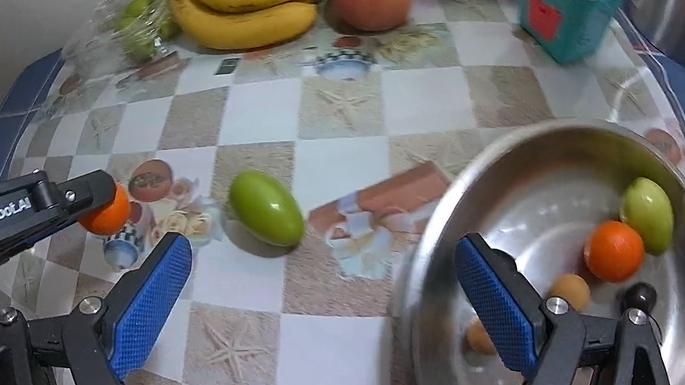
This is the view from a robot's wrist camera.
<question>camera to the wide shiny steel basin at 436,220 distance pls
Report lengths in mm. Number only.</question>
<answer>161</answer>
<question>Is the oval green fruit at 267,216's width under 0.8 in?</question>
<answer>No</answer>
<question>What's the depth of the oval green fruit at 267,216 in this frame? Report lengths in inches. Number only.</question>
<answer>7.4</answer>
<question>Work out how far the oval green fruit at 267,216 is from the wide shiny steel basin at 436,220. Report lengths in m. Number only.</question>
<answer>0.095</answer>
